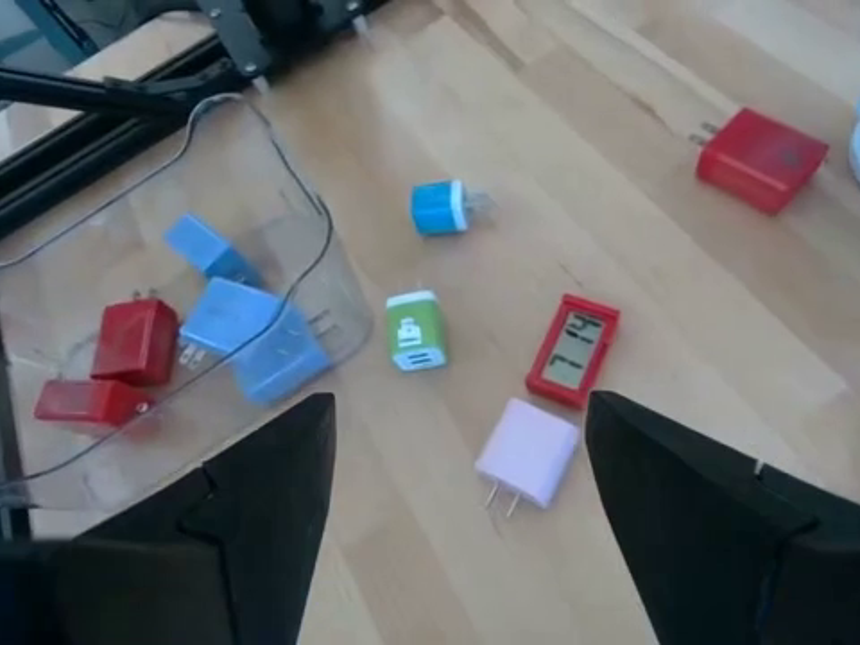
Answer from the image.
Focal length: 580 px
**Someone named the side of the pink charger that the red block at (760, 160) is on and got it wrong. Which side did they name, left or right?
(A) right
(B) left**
(B)

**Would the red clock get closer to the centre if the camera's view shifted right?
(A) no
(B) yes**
(B)

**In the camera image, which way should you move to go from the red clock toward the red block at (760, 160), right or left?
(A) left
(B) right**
(B)

